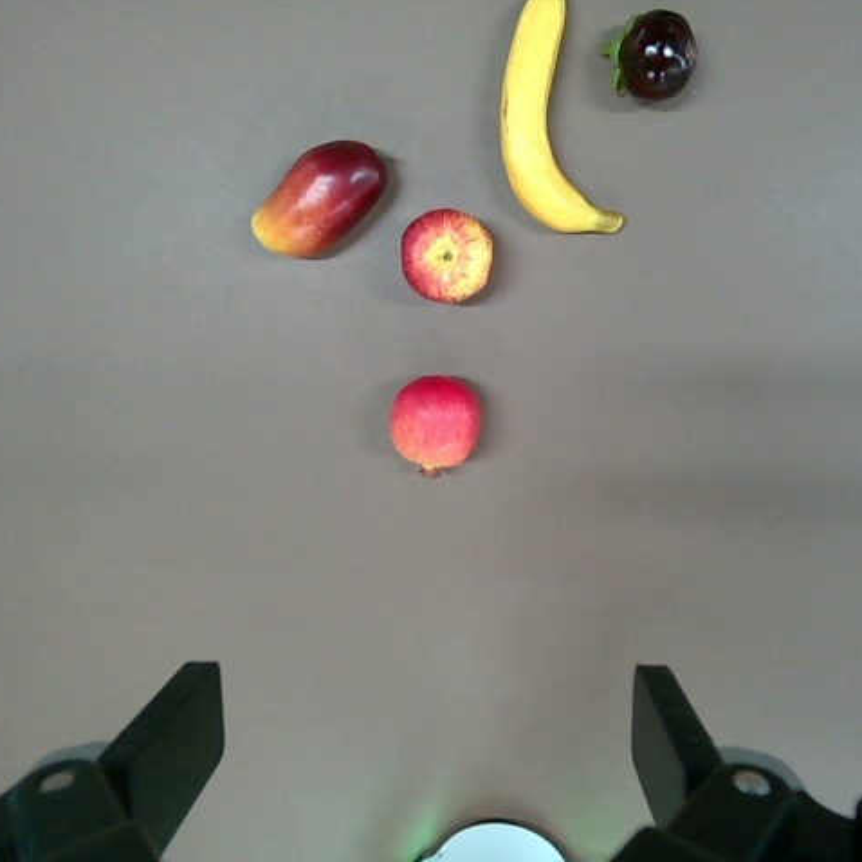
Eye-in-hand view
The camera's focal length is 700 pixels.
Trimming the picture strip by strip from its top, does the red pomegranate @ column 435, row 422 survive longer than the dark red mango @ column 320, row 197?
yes

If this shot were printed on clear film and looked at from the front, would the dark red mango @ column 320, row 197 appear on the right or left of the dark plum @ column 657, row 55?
left

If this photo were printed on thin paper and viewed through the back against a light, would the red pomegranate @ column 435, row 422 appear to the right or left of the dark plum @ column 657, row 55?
right

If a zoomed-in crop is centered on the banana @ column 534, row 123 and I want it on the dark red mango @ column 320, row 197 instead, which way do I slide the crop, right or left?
left

